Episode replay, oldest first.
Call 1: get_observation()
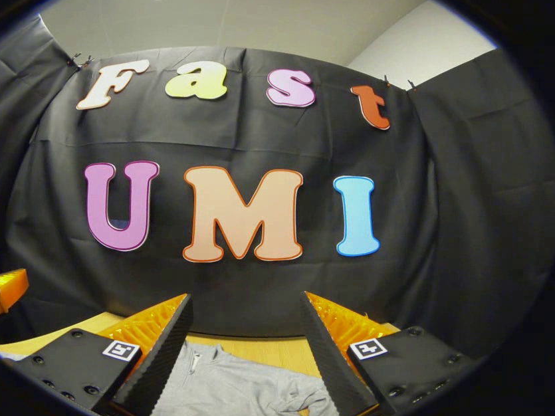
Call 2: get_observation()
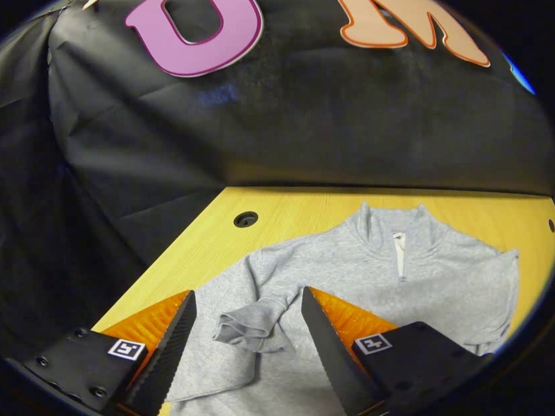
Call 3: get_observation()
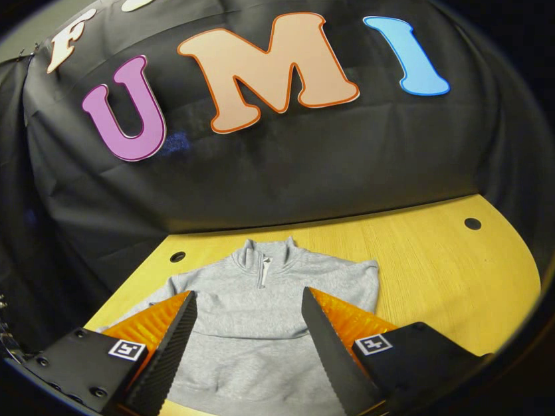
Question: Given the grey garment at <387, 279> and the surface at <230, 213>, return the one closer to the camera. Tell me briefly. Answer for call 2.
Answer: Going with the grey garment at <387, 279>.

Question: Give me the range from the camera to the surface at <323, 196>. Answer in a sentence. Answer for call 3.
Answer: It's about 57.2 cm away.

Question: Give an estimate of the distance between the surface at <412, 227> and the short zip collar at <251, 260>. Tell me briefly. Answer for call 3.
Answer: 43.9 cm or so.

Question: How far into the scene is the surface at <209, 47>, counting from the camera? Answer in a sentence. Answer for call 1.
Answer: Its depth is about 77.4 cm.

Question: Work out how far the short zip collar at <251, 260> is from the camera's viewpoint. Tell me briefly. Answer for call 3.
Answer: 51.7 cm.

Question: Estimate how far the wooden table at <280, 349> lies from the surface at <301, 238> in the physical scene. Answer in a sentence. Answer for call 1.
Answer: It's about 42.9 cm.

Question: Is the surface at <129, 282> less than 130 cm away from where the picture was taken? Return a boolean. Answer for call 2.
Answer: True

